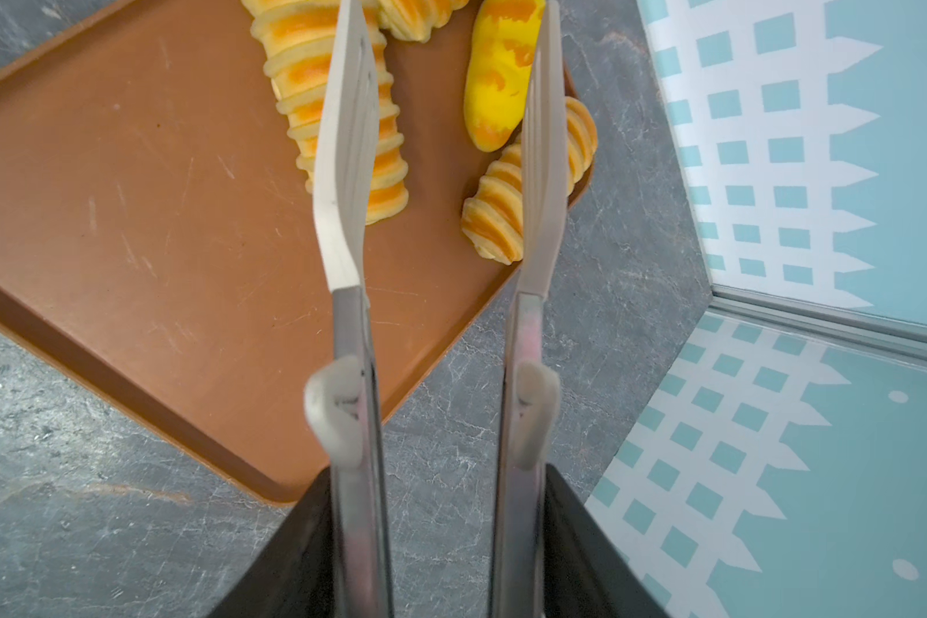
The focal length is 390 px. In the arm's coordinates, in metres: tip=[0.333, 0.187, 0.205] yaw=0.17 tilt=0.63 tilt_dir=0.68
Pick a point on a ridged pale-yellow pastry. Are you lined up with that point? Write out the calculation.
Ridged pale-yellow pastry: pixel (493, 209)
Going straight down, the gripper lands at: (435, 495)
Error right in the picture: about 0.146 m
Error up in the picture: about 0.060 m
Picture right, in the arm's axes = (cos(yaw), sin(yaw)) = (cos(0.17), sin(0.17)) = (0.986, 0.169)
Picture up, in the arm's axes = (-sin(yaw), cos(yaw)) = (-0.169, 0.986)
Move = error right * picture right + error up * picture up = 0.146 * (0.986, 0.169) + 0.060 * (-0.169, 0.986) = (0.134, 0.084) m
Goal = tip + move = (0.333, 0.187) + (0.134, 0.084) = (0.467, 0.271) m
Length of the move = sqrt(0.134^2 + 0.084^2) = 0.158 m
Lined up (within 0.02 m)? 0.158 >= 0.02, so no
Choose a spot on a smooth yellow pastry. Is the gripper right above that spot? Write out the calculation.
Smooth yellow pastry: pixel (509, 19)
Going straight down, the gripper lands at: (435, 495)
Error right in the picture: about 0.152 m
Error up in the picture: about 0.181 m
Picture right, in the arm's axes = (cos(yaw), sin(yaw)) = (cos(0.17), sin(0.17)) = (0.986, 0.169)
Picture up, in the arm's axes = (-sin(yaw), cos(yaw)) = (-0.169, 0.986)
Move = error right * picture right + error up * picture up = 0.152 * (0.986, 0.169) + 0.181 * (-0.169, 0.986) = (0.119, 0.204) m
Goal = tip + move = (0.333, 0.187) + (0.119, 0.204) = (0.452, 0.391) m
Length of the move = sqrt(0.119^2 + 0.204^2) = 0.236 m
Lined up (within 0.02 m)? 0.236 >= 0.02, so no
